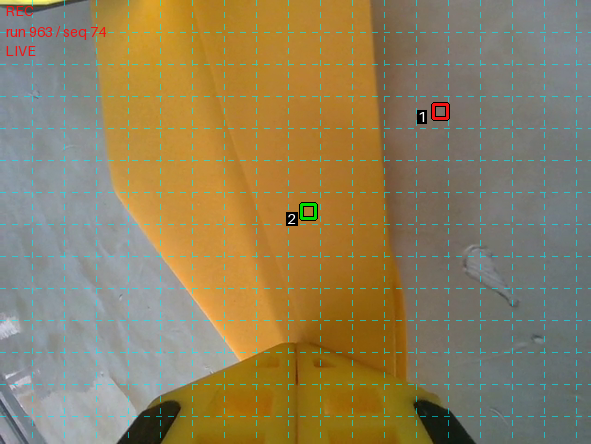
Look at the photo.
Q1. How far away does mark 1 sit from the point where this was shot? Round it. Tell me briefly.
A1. Close to 3 inches.

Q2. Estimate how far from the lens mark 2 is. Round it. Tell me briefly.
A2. Maybe 3 inches.

